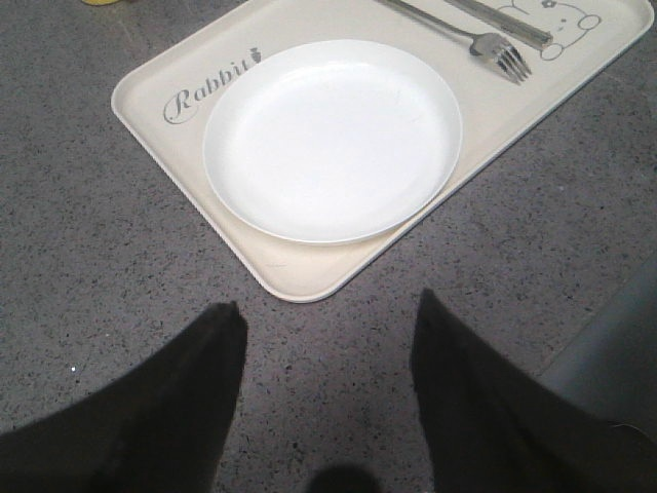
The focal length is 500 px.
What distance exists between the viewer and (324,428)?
27.5cm

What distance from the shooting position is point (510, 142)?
0.353 m

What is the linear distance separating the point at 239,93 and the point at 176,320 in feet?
0.590

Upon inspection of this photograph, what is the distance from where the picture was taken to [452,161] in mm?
337

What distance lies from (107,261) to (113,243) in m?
0.014

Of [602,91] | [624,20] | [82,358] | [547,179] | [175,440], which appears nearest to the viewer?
[175,440]

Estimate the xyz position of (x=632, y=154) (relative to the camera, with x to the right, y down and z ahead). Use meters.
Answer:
(0.204, -0.046, 0.341)

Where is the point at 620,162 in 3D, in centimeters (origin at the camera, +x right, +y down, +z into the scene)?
(19.4, -4.1, 33.9)

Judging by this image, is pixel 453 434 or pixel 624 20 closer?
pixel 453 434

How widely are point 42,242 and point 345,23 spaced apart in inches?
11.83

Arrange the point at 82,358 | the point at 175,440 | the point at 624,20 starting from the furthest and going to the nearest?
1. the point at 624,20
2. the point at 82,358
3. the point at 175,440

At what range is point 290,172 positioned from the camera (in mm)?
363

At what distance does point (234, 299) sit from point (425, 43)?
260 mm

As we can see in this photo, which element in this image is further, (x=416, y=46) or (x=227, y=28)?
(x=227, y=28)

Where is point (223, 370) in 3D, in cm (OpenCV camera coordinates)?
(-2.2, 3.0, 10.4)

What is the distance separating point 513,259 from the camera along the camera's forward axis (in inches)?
12.32

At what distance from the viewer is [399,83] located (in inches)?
15.37

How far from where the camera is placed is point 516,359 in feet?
0.924

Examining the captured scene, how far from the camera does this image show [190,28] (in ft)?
1.537

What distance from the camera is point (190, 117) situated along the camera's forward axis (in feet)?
1.328

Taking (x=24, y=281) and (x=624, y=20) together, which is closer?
(x=24, y=281)

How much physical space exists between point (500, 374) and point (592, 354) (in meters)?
0.228

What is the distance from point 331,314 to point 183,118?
20.8 cm
